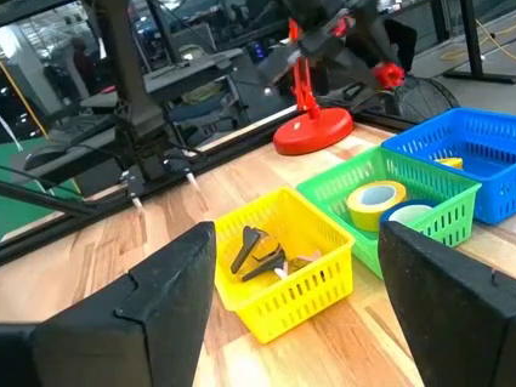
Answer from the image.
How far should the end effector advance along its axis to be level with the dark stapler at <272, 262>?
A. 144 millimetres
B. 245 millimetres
B. 245 millimetres
